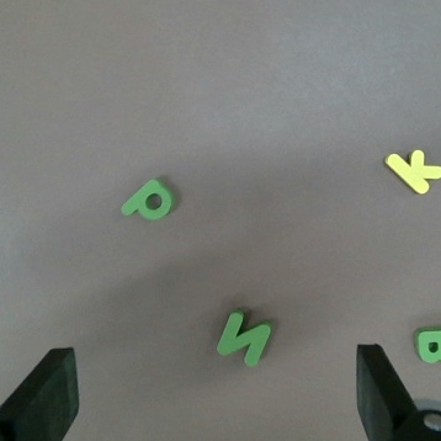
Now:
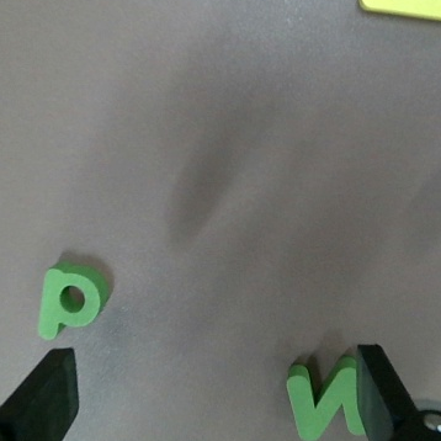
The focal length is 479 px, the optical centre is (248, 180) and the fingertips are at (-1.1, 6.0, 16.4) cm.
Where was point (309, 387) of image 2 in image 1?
[240, 324]
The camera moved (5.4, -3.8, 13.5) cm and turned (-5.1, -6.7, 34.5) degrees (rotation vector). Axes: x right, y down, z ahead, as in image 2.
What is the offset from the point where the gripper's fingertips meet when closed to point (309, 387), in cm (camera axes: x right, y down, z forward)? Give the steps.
In image 1: (240, 324)
Lens distortion: small
With the camera's turn undone = (240, 324) rotated by (5.1, 6.7, -34.5) degrees = (363, 246)
Parallax in y = 246 - 387 = -141 px
Pixels from centre = 246 - 180 = 66 px
Depth = (focal length * move down - pixels from centre * move ahead) / parallax = (479 * (-3.8) - 66 * 13.5) / (-141) = (-1820.2 - 891) / (-141) = -2711.2 / (-141) = 19.2 cm
Right of the camera = (x - centre x) * depth / focal length = (309 - 248) * 19.2 / 479 = 2.4 cm
Down from the camera = (y - centre y) * depth / focal length = (387 - 180) * 19.2 / 479 = 8.3 cm
Offset = (right, down, depth) - fingertips = (2.4, 8.3, 19.2) - (-1.1, 6.0, 16.4) = (3.5, 2.3, 2.8) cm
Between the fingers? no
